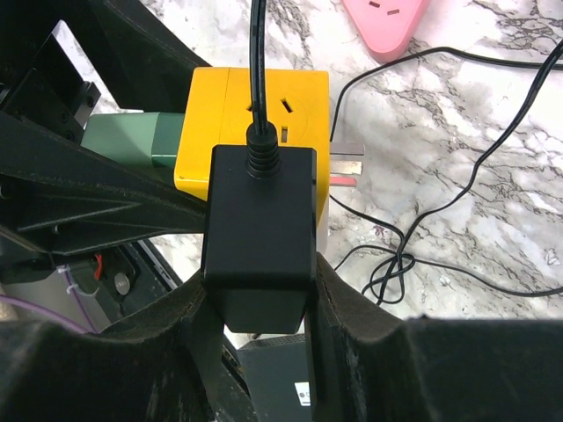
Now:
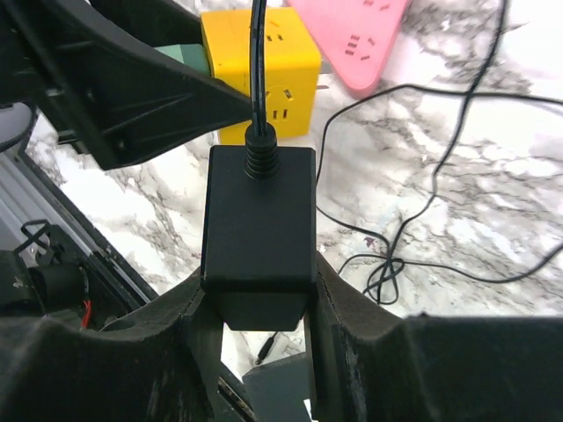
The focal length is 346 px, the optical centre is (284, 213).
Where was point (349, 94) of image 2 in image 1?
[372, 56]
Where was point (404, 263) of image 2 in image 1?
[415, 260]
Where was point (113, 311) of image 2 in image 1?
[122, 268]
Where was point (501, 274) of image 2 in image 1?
[526, 286]
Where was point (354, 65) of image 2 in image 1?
[379, 21]
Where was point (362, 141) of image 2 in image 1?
[382, 114]
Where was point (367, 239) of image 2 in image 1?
[376, 228]
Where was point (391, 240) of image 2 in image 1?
[403, 232]
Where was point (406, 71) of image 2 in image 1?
[445, 29]
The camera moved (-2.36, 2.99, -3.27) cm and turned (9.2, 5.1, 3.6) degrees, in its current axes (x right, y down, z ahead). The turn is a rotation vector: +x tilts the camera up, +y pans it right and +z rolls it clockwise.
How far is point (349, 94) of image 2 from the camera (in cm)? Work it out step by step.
Same point in image 1: (372, 56)
Lens distortion: small
With the camera's turn undone = (372, 56) rotated by (-9.2, -5.1, -3.6) degrees = (328, 117)
Parallax in y = 117 - 94 = 23 px
Pixels from centre = 117 - 213 = -96 px
Depth = (focal length * move down - pixels from centre * move ahead) / parallax = (346 * 2.99 - (-96) * (-3.27)) / 23 = (1034.54 - 313.92) / 23 = 720.62 / 23 = 31.3 cm
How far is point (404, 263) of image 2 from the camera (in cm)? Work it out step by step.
Same point in image 1: (415, 260)
Lens distortion: small
With the camera's turn undone = (415, 260) rotated by (-9.2, -5.1, -3.6) degrees = (389, 308)
Parallax in y = 308 - 263 = 45 px
Pixels from centre = 308 - 213 = 95 px
Depth = (focal length * move down - pixels from centre * move ahead) / parallax = (346 * 2.99 - 95 * (-3.27)) / 45 = (1034.54 - (-310.65)) / 45 = 1345.19 / 45 = 29.9 cm
